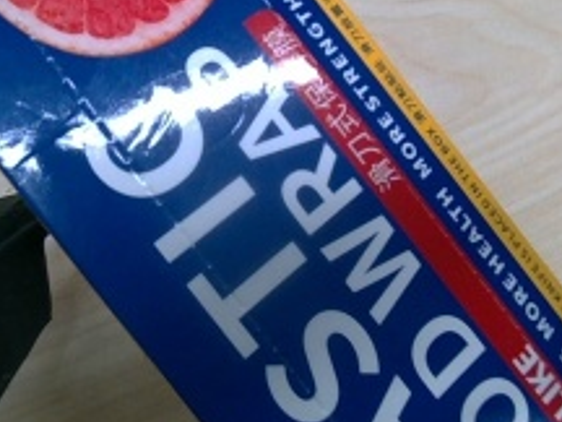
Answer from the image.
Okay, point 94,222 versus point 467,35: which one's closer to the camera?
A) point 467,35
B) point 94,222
B
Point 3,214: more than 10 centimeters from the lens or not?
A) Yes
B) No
B
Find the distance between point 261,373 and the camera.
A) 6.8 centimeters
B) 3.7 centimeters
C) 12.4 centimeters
A
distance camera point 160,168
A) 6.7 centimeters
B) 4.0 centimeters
A
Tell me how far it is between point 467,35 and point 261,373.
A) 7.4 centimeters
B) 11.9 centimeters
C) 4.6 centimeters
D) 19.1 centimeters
B
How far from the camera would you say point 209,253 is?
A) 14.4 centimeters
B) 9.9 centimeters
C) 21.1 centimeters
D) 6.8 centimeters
D
